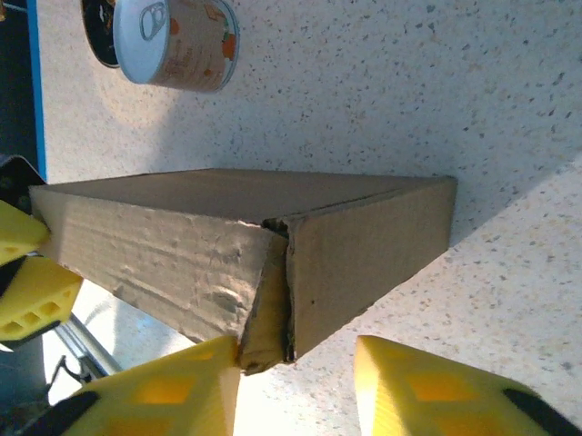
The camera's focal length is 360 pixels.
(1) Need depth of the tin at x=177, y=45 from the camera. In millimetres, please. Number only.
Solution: 240
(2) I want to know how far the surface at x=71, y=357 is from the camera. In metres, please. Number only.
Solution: 0.65
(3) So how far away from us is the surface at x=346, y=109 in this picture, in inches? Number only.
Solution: 9
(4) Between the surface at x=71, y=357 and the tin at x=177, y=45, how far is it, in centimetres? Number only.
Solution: 64
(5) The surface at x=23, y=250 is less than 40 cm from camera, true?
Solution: Yes.
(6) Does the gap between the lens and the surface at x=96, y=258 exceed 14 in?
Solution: No.
